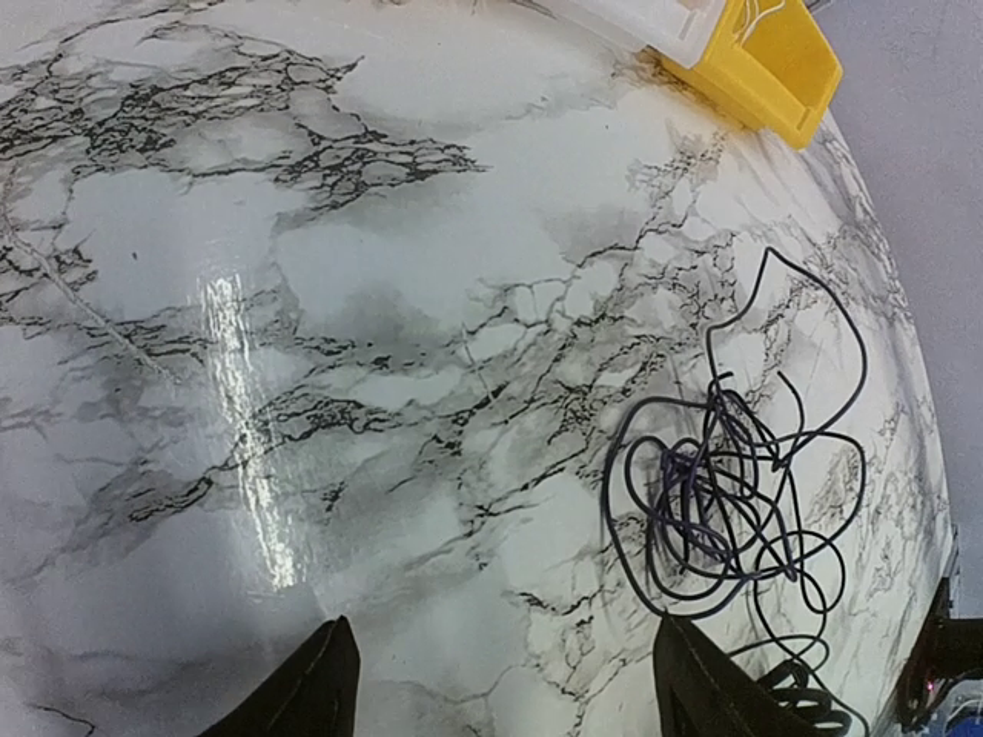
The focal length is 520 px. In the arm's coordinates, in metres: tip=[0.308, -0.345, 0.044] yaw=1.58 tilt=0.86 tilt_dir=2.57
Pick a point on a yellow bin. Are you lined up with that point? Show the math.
Yellow bin: at (776, 80)
Where the gripper would land if lowered straight down: (432, 618)
Error right in the image ≈ 0.185 m
Error up in the image ≈ 0.255 m
Image right, in the arm's axes = (cos(yaw), sin(yaw)) = (cos(1.58), sin(1.58)) = (-0.009, 1.000)
Image up, in the arm's axes = (-sin(yaw), cos(yaw)) = (-1.000, -0.009)
Move = error right × image right + error up × image up = 0.185 × (-0.009, 1.000) + 0.255 × (-1.000, -0.009) = (-0.257, 0.183) m
Goal = tip + move = (0.308, -0.345) + (-0.257, 0.183) = (0.051, -0.162) m
Distance to move = √((-0.257)² + 0.183²) = 0.315 m
Lined up (within 0.02 m)? 0.315 ≥ 0.02, so no
